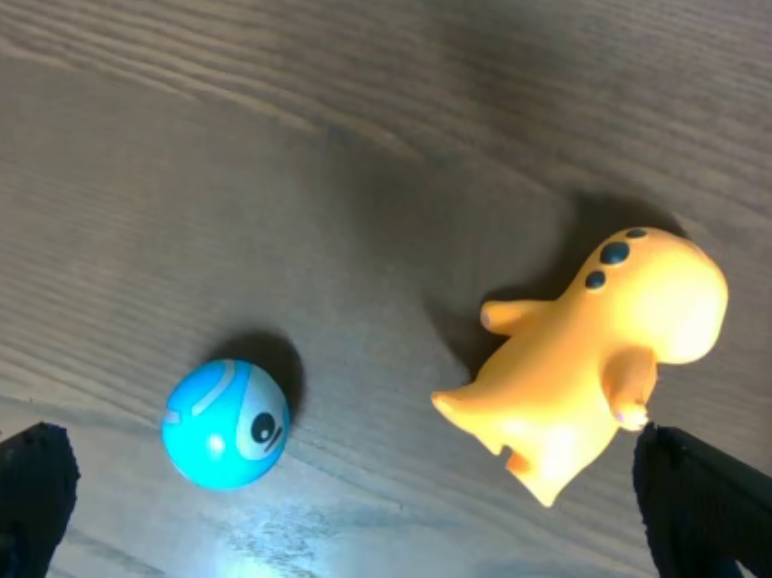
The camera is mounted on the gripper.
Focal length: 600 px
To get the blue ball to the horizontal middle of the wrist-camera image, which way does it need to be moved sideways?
right
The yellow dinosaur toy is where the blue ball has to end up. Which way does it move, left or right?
right
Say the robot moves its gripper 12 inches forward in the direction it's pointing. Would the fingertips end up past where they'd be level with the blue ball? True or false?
true
